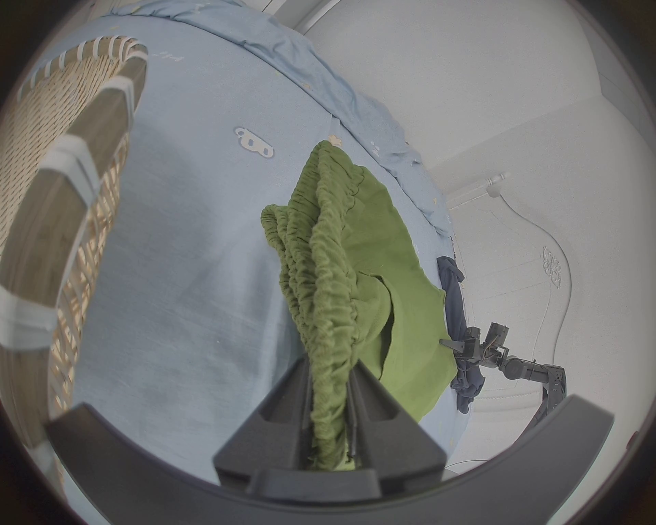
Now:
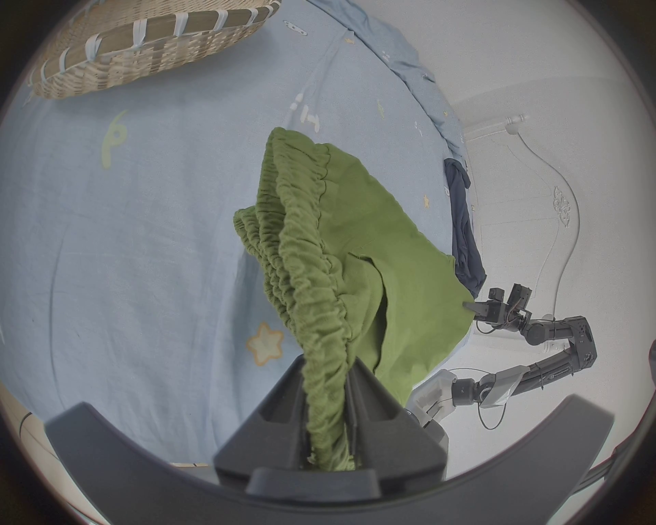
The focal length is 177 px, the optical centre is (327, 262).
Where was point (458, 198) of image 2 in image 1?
[455, 306]
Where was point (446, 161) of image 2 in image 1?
[439, 260]
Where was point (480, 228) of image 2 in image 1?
[471, 305]
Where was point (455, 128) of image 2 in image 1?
[443, 210]
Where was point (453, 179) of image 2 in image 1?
[448, 285]
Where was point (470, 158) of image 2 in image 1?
[454, 229]
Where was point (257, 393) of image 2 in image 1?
out of view
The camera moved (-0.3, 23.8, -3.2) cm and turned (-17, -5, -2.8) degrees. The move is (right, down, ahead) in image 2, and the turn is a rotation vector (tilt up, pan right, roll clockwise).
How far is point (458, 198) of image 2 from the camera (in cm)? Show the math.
In image 1: (455, 306)
Lens distortion: too large to triangulate
Estimated depth: about 49.6 cm
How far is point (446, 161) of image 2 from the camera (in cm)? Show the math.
In image 1: (439, 260)
Lens distortion: too large to triangulate
Estimated depth: about 52.7 cm
